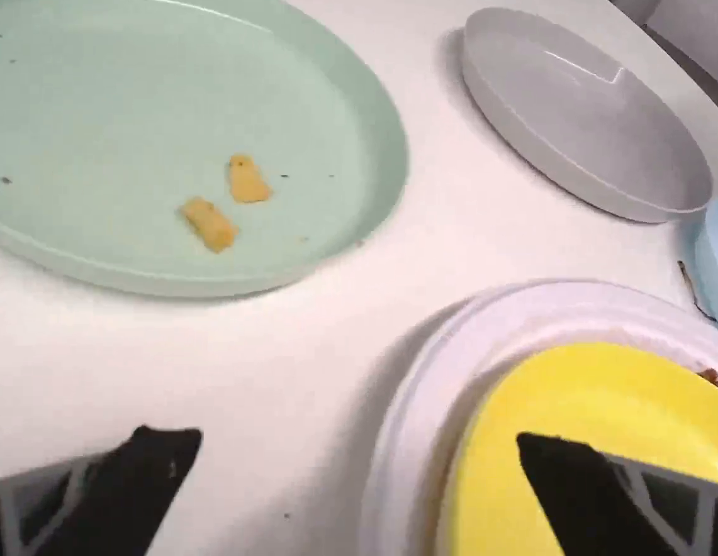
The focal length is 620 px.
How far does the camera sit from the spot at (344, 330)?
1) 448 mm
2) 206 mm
2) 206 mm
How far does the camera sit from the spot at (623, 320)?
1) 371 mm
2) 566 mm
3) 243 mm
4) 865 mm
3) 243 mm
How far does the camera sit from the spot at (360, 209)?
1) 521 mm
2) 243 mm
2) 243 mm
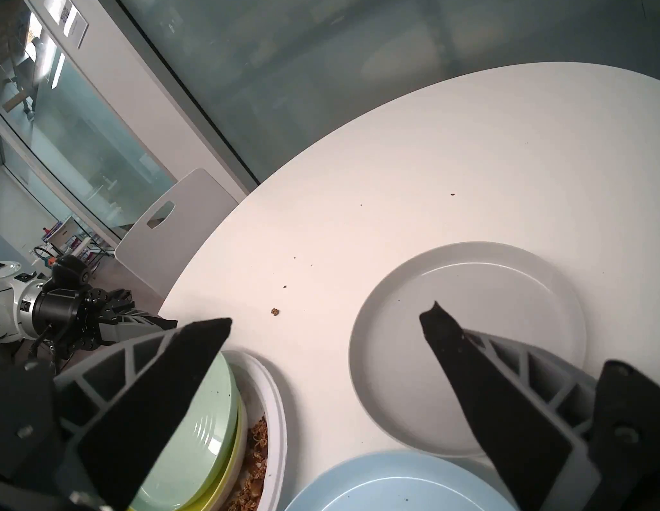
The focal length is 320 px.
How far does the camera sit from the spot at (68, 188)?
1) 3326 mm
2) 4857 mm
1) 3326 mm
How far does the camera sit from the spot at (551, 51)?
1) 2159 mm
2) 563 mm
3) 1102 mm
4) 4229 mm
2) 563 mm
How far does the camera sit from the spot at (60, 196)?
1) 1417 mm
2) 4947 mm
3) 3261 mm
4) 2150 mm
3) 3261 mm
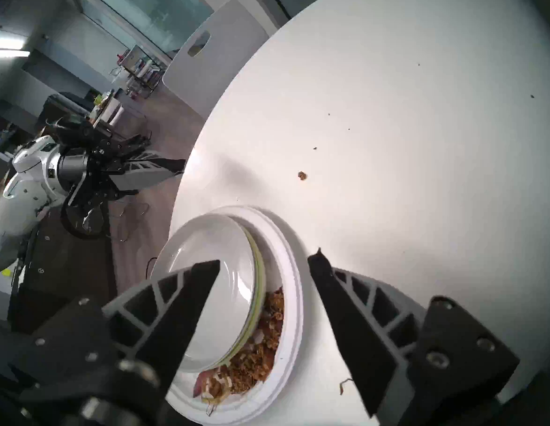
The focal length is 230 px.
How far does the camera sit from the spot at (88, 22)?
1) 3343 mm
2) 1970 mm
1) 3343 mm
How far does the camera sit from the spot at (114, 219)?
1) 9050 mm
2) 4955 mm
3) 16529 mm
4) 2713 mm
4) 2713 mm
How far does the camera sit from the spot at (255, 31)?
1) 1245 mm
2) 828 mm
2) 828 mm
